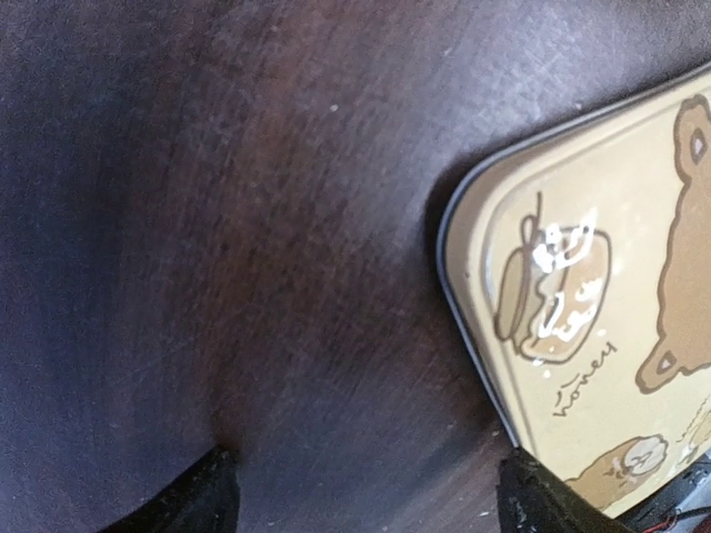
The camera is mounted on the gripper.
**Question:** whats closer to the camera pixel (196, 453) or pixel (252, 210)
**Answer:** pixel (252, 210)

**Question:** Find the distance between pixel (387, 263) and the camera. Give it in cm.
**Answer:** 7.5

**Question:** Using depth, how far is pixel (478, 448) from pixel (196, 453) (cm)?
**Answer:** 8.4

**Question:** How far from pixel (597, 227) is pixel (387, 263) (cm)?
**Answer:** 4.3

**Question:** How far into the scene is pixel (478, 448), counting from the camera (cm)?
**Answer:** 10.3

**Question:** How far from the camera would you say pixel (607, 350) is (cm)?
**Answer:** 7.5

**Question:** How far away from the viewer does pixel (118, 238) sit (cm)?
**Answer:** 6.5

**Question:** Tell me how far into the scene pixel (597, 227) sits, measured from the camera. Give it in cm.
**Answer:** 6.3

